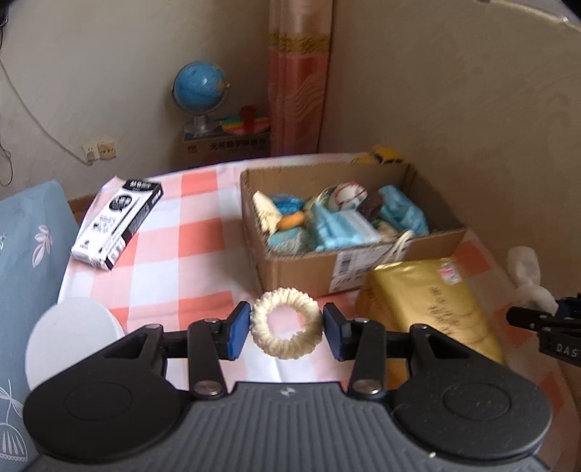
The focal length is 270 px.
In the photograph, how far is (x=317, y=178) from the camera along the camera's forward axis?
322 mm

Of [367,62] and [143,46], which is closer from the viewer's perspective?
[367,62]

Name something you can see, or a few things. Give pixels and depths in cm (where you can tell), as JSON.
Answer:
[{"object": "cream knitted ring", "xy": [287, 324]}, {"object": "checked cloth", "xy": [174, 254], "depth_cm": 29.5}]

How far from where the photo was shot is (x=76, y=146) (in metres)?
0.923

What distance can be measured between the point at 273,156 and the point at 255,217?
77.5cm

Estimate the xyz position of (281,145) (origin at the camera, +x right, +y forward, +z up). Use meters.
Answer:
(-0.020, 0.855, 0.328)

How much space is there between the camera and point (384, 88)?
498mm

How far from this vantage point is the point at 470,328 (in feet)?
0.570

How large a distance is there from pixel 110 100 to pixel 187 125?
393 millimetres

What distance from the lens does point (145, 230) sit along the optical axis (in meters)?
0.319

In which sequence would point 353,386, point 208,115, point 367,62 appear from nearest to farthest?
point 353,386 → point 367,62 → point 208,115

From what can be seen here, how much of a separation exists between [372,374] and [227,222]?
29.2 centimetres

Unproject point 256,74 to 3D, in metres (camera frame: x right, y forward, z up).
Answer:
(-0.136, 0.999, 0.735)

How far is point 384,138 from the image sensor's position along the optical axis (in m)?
0.546

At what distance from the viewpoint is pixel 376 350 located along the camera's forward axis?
79 mm

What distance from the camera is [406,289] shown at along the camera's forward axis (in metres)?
0.200

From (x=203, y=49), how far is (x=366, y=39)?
709mm

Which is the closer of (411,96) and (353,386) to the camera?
(353,386)
